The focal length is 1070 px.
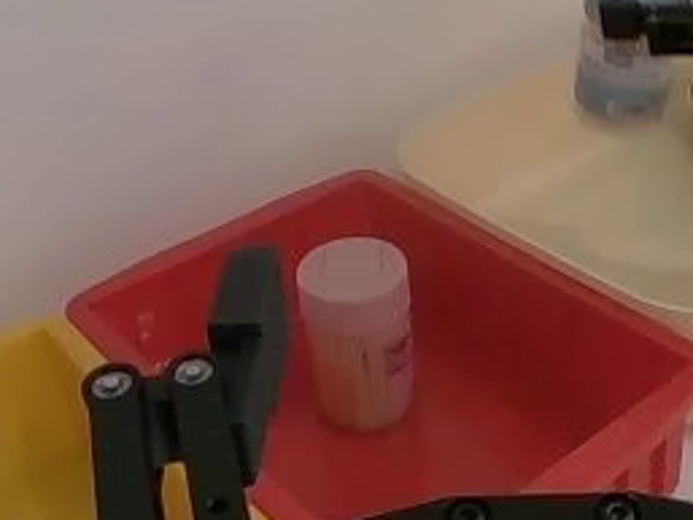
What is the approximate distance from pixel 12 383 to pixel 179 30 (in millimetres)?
189

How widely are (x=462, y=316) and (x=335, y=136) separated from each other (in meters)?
0.142

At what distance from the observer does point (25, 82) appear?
50.8 cm

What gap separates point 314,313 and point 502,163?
23.3 cm

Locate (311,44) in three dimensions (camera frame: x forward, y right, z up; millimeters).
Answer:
(614, -20, 125)

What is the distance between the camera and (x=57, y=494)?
524 millimetres

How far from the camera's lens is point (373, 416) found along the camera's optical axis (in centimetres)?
53.7

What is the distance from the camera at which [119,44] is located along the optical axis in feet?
1.749

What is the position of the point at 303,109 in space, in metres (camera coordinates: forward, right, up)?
(0.626, -0.024, 0.089)

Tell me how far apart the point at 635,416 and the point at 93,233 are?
0.941ft

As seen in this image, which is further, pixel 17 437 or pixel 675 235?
pixel 675 235

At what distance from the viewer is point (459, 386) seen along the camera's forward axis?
572mm

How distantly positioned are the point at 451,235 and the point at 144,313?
0.165 metres

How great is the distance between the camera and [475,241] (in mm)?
566

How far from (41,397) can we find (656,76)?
330 mm

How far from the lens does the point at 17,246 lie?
535 millimetres

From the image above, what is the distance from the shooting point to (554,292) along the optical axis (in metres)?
0.528

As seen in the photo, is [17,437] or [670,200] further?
[670,200]

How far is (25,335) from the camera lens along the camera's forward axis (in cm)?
52.6

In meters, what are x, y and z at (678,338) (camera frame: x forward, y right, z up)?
(0.482, 0.154, -0.037)
